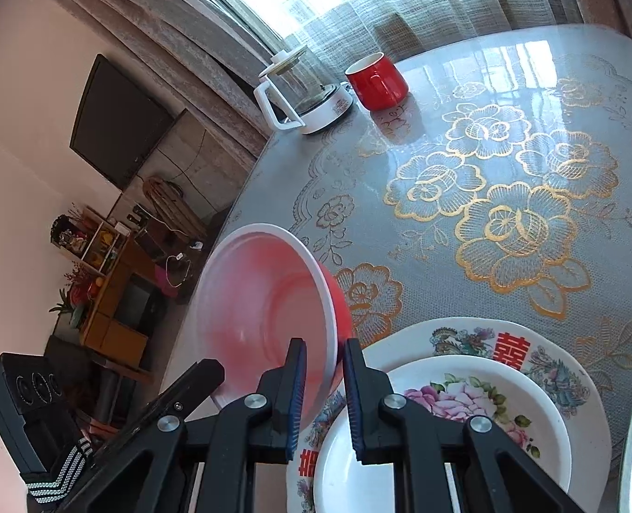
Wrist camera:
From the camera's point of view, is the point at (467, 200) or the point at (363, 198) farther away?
the point at (363, 198)
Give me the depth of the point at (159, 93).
106 cm
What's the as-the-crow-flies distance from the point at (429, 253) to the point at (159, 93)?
143 cm
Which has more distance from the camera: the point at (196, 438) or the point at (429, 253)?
the point at (429, 253)
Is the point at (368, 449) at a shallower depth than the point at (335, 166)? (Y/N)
Y
